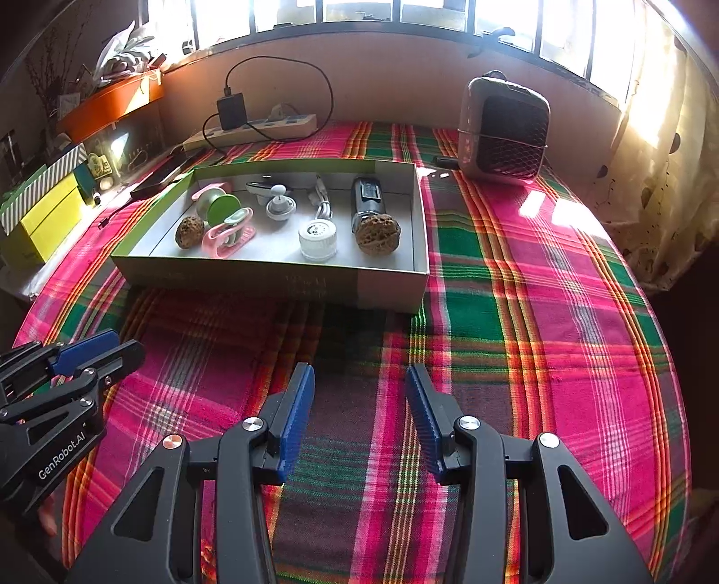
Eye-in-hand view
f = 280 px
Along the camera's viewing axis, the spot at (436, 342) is 6.1 in out.
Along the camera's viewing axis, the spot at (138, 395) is 5.0 in out.
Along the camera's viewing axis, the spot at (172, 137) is 18.5 in out.
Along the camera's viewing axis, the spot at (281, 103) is 15.8 in out.
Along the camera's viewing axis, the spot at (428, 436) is 3.1 in out.
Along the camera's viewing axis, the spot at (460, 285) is 7.1 in out.
